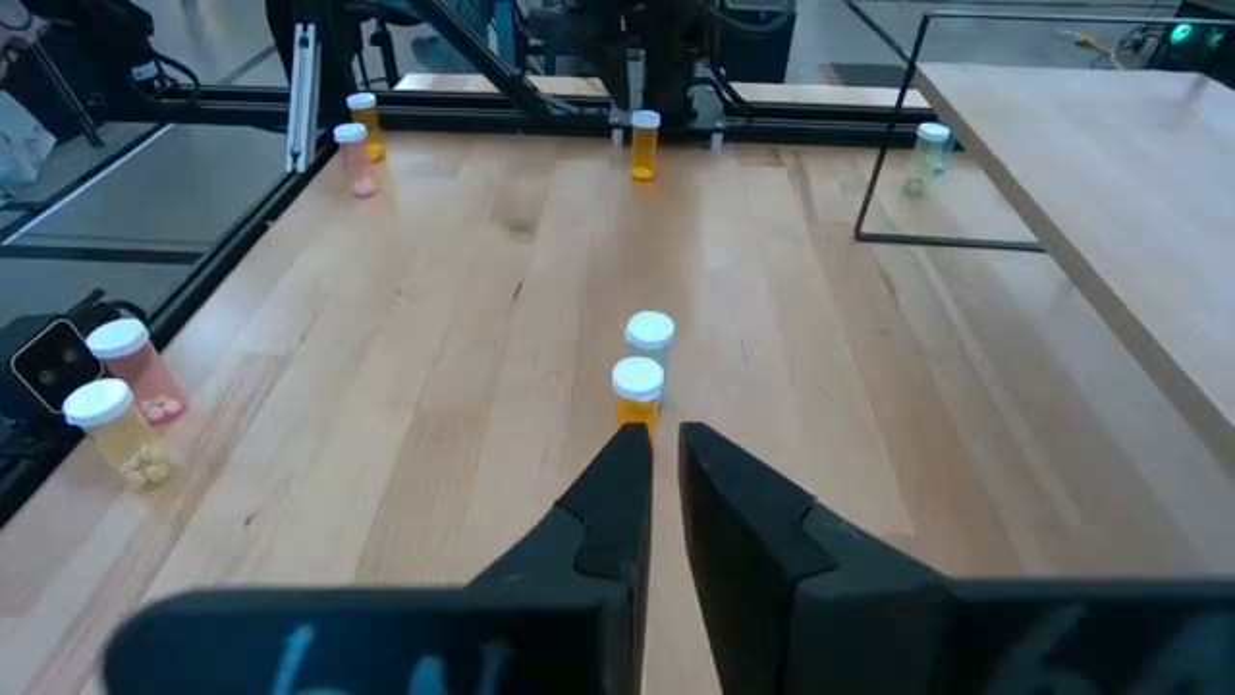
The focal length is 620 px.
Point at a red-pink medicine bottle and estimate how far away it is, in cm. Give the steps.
Pixel: (118, 340)
Edge pixels: (106, 325), (180, 414)
Size in the image = sqrt((180 - 106)**2 + (414 - 325)**2) = 116 px
Real size ~ 6.6 cm
Distance from the camera = focal length * real size / size in the image = 620 * 6.6 / 116 = 35.3 cm
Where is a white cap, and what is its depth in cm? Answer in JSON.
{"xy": [97, 404], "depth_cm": 29.8}
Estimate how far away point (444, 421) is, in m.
0.373
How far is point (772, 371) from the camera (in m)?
0.412
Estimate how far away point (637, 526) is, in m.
0.069
